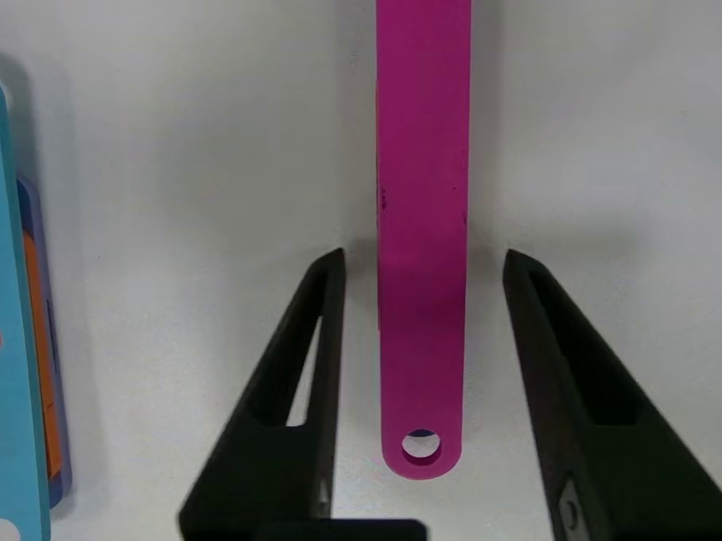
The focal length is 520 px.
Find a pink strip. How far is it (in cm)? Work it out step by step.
Location: (421, 239)
Edge pixels: (378, 239), (467, 239)
Size in pixels = 467 − 378 = 89 px
Real size ≈ 2.0 cm
Distance from the camera = focal length × real size ÷ size in pixels = 520 × 2.0 ÷ 89 = 11.7 cm
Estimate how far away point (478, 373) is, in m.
0.13
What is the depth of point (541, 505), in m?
0.14
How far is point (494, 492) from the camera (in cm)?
13.5
